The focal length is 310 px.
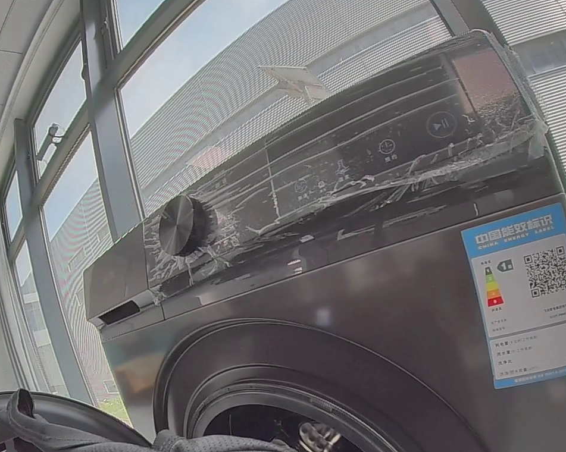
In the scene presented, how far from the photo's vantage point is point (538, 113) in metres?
0.156

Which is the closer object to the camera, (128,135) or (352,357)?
(352,357)

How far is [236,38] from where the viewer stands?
1.161m

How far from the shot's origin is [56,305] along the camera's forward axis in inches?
81.60

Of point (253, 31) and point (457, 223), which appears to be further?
point (253, 31)

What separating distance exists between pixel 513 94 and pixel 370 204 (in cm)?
11.6

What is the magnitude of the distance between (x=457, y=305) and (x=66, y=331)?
270.0cm

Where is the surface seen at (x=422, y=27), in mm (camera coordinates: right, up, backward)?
(391, 596, -808)

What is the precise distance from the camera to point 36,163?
7.434 ft

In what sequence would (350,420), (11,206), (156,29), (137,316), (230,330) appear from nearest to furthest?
(350,420)
(230,330)
(137,316)
(156,29)
(11,206)

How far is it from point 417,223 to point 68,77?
101.07 inches

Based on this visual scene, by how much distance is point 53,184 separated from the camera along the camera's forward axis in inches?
81.04

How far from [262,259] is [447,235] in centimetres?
14.1

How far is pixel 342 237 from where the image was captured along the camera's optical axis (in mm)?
218

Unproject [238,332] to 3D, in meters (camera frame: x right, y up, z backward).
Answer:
(-0.042, -0.098, -0.277)

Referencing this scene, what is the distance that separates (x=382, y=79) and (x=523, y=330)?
193mm

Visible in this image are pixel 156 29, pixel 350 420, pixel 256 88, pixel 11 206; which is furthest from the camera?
pixel 11 206

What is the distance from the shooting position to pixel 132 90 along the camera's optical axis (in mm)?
1518

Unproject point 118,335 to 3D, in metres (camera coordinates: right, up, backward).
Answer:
(-0.240, -0.148, -0.394)

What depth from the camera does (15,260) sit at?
2734 millimetres

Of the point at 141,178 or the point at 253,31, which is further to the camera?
the point at 141,178

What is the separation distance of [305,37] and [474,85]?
0.995 m

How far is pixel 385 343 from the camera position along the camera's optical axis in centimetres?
20.5
